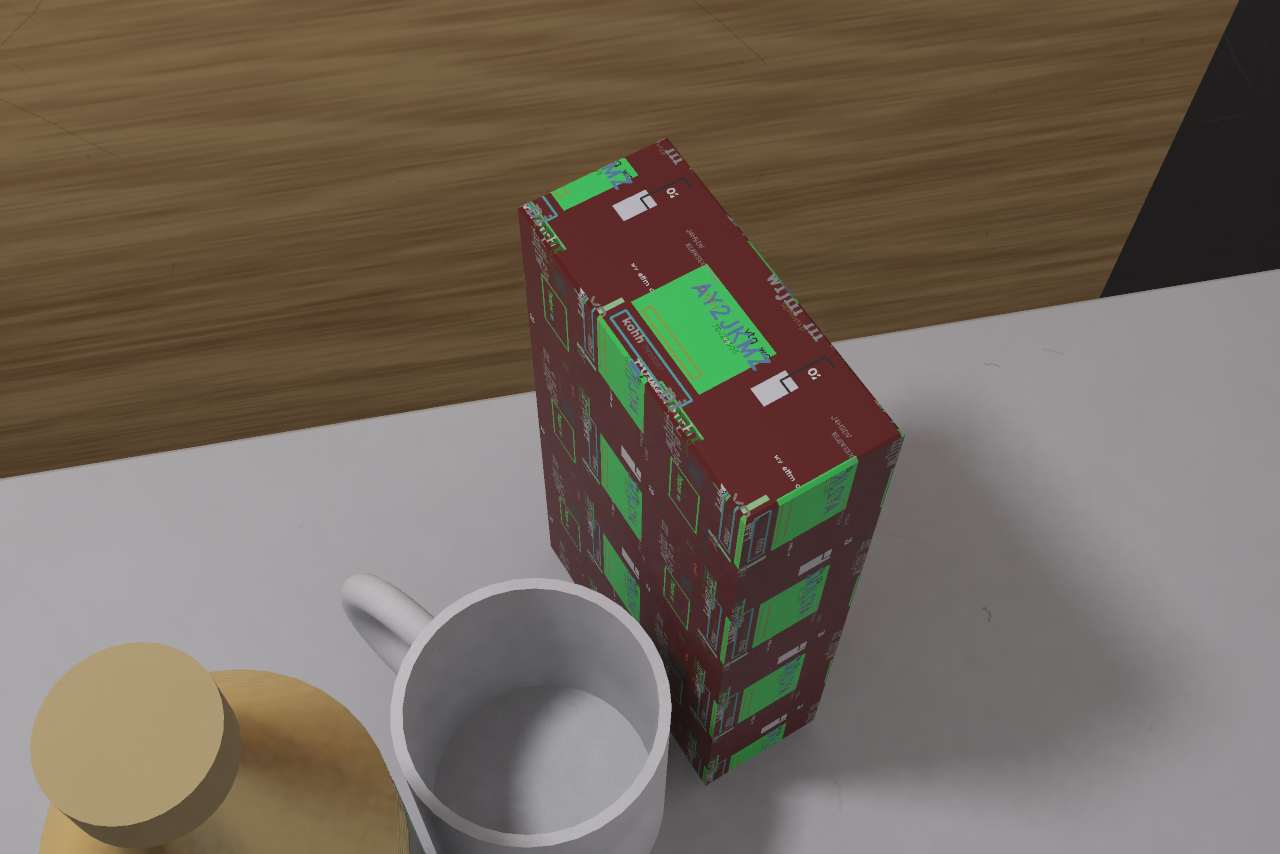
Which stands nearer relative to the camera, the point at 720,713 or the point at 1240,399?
the point at 720,713

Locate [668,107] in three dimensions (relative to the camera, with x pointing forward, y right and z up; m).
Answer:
(0.666, 0.012, 0.138)

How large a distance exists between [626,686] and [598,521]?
0.05 m

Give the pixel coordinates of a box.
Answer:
[699,447]

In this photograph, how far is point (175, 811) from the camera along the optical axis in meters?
0.24

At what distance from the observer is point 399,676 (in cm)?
38.7

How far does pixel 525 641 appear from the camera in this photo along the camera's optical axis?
0.43 m

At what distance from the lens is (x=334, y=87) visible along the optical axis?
2.023ft

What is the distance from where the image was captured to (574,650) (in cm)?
43.3

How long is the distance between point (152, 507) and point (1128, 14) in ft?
1.50

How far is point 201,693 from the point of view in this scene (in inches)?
9.70

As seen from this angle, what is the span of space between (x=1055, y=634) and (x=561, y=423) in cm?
17.9

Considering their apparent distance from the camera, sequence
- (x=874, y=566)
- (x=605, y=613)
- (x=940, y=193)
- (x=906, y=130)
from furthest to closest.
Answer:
(x=940, y=193) > (x=906, y=130) > (x=874, y=566) > (x=605, y=613)

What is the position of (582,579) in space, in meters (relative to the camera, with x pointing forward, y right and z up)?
(0.467, -0.017, -0.046)

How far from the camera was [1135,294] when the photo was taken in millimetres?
537

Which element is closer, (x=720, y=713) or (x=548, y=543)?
(x=720, y=713)

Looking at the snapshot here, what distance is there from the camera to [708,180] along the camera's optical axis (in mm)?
716

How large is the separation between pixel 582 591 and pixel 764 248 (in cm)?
40.3
